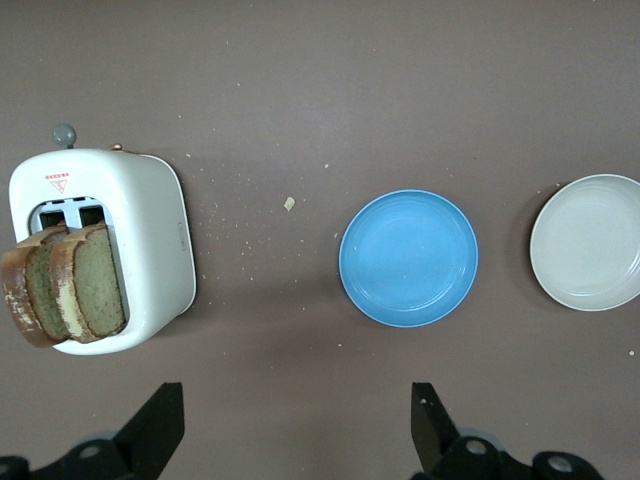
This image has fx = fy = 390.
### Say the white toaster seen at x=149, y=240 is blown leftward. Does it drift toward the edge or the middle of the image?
the edge

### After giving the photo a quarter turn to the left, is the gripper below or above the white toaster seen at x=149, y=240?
above

